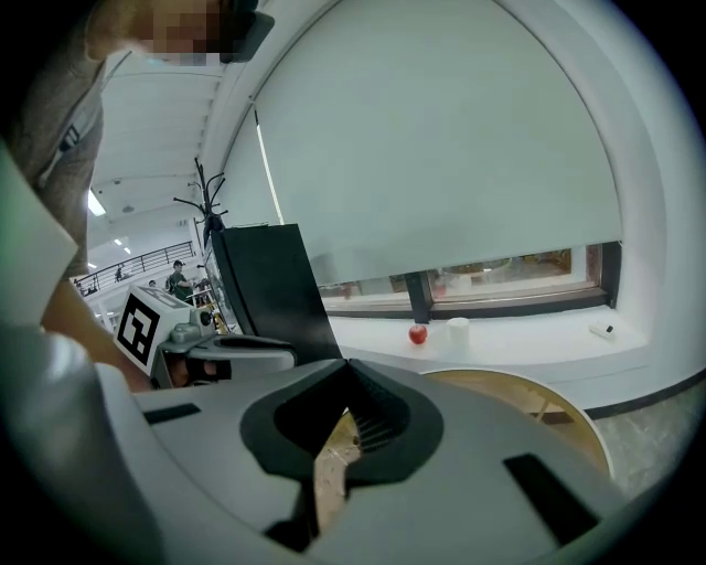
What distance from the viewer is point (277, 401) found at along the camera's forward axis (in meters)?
0.056

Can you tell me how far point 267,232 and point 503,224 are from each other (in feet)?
2.938

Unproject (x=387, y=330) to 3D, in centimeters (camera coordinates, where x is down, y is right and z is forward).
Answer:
(27.0, 18.9, 85.8)

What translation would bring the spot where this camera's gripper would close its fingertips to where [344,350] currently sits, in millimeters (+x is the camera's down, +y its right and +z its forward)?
(328, -33, 753)

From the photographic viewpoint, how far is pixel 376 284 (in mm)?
1209

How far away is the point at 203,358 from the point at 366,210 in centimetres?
77.3

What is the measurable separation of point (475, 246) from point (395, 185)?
1.299ft

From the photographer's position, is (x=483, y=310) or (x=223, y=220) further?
(x=223, y=220)

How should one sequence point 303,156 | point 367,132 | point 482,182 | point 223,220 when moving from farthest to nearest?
point 223,220, point 303,156, point 367,132, point 482,182

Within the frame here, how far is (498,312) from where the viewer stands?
596mm

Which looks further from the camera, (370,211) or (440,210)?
(370,211)

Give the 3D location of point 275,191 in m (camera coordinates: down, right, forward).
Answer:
(-0.682, -0.593, 1.137)

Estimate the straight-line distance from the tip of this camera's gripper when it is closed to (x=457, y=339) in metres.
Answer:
0.601

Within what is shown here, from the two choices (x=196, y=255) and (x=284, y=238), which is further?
(x=196, y=255)

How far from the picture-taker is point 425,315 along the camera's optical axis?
77.7 centimetres

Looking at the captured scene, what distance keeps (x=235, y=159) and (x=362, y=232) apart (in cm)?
193.7

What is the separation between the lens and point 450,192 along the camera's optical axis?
0.513 metres

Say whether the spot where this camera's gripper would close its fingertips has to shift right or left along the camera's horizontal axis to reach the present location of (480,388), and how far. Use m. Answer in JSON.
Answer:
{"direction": "right", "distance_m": 0.359}

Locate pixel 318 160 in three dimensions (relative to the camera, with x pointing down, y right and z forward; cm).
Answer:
(-66.7, -19.0, 81.0)

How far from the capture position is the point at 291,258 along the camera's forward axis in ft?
2.393

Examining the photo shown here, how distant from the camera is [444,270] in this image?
88.1cm

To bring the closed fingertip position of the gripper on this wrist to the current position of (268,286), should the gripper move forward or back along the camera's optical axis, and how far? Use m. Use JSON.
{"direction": "forward", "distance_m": 0.520}

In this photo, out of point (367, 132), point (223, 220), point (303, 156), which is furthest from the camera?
point (223, 220)

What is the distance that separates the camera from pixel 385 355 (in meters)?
0.685

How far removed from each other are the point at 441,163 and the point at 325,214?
63.0cm

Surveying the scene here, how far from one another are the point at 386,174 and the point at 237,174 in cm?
185.0

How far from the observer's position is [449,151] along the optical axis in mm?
460
